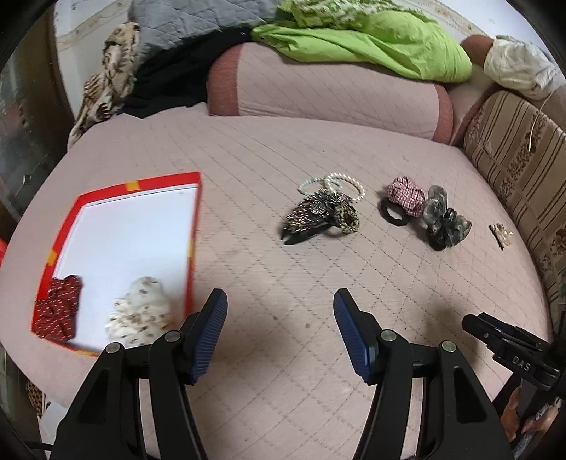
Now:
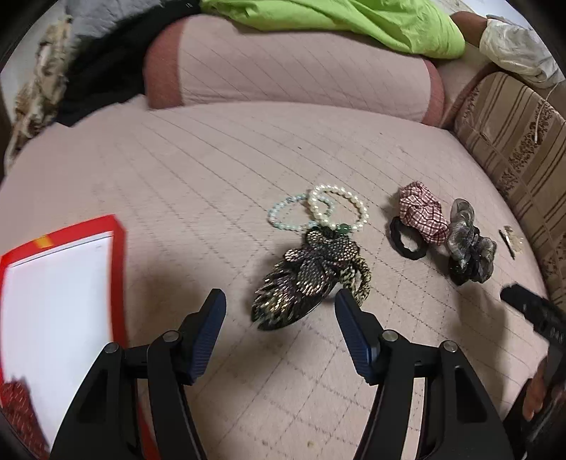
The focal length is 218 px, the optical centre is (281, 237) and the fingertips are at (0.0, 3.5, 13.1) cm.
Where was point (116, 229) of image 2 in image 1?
[199, 183]
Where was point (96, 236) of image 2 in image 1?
[183, 186]
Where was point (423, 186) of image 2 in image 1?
[410, 179]
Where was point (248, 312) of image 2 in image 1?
[280, 234]
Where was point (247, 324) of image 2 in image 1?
[278, 240]
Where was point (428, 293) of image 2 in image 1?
[407, 248]
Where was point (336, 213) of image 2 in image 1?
[342, 190]
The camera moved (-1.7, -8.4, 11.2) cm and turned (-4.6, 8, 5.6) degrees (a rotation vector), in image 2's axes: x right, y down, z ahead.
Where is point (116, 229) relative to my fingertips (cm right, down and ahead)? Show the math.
In image 1: (199, 183)
Lens distortion: too large to triangulate
Depth by eye ~ 15.9 cm
Right of the camera ~ -15.3 cm
Down from the camera ~ -0.7 cm
Offset = (right, down, depth) - fingertips = (-15.3, -0.7, 15.9) - (0.0, 3.5, 13.1) = (-15.3, -4.2, 2.8) cm
Is that point where the fingertips would close? no
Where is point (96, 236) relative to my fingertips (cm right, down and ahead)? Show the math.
In image 1: (183, 186)
Lens distortion: too large to triangulate
Depth by eye ~ 16.4 cm
Right of the camera ~ -19.1 cm
Down from the camera ~ 0.0 cm
Offset = (right, down, depth) - fingertips = (-19.1, 0.0, 16.4) - (0.0, 3.5, 13.1) = (-19.1, -3.5, 3.3) cm
Is that point where the fingertips would close? no
